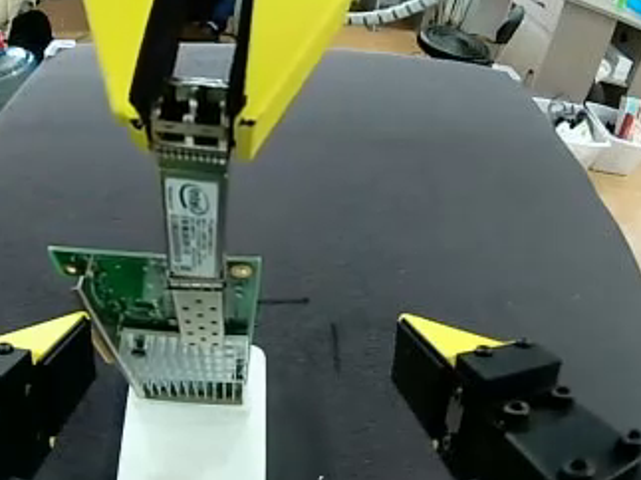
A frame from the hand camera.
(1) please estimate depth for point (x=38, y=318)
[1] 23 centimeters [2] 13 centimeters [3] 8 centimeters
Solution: [1]
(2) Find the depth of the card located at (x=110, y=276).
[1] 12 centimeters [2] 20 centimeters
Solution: [1]
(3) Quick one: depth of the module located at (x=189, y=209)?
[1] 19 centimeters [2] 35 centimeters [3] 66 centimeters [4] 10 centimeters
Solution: [4]
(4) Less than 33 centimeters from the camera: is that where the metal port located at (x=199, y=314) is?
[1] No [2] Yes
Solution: [2]
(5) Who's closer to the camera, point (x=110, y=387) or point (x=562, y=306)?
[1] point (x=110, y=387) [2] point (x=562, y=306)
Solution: [1]
